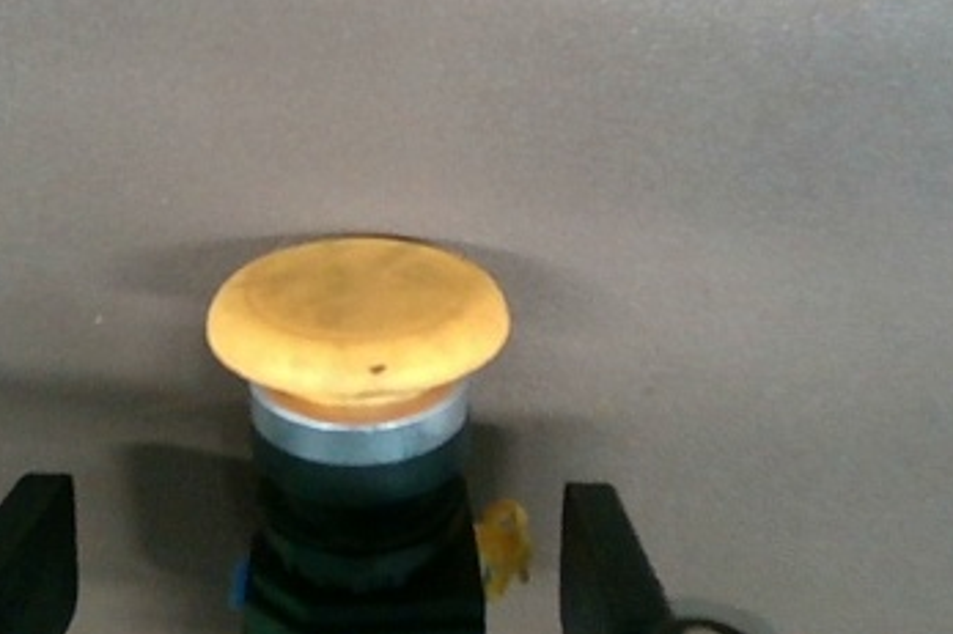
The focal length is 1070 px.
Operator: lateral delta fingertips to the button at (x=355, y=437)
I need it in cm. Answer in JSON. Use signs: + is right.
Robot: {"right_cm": 0.7}
